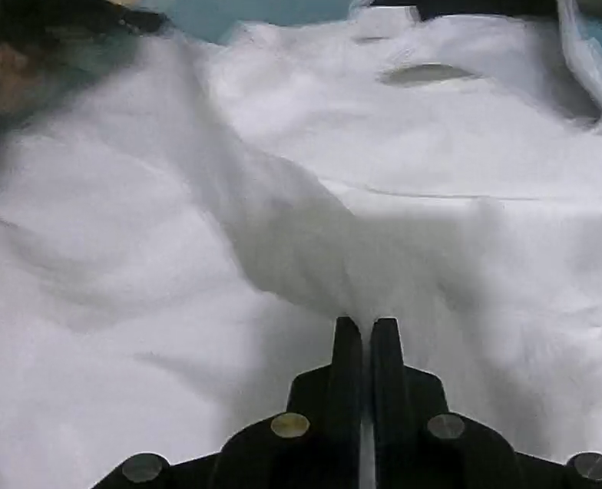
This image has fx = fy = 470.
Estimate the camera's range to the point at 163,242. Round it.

27 centimetres

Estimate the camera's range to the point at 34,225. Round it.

31 centimetres

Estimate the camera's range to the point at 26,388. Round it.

23 centimetres

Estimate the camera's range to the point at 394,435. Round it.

8 centimetres

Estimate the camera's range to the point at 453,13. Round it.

38 centimetres

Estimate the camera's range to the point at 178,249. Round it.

27 centimetres

